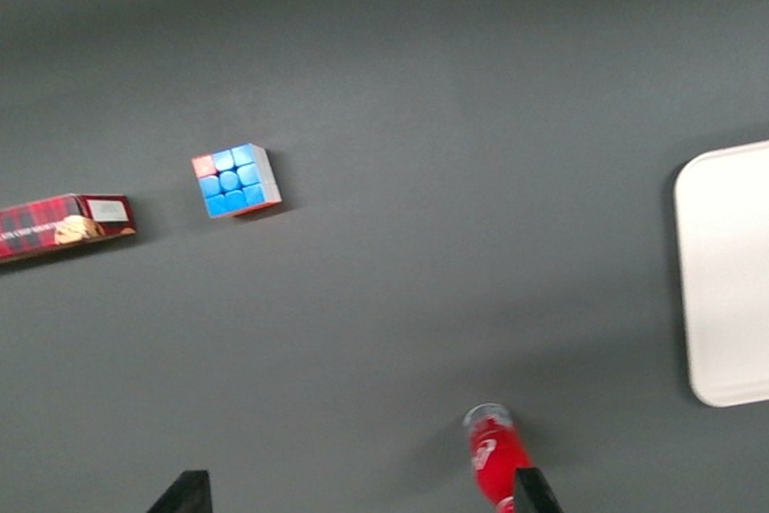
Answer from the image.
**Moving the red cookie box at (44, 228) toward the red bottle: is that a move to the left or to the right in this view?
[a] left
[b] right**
[b]

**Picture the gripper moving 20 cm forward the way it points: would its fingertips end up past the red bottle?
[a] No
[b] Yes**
[a]

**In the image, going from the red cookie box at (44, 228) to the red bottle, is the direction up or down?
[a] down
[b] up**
[a]

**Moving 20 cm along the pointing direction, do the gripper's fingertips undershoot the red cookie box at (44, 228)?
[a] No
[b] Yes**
[b]

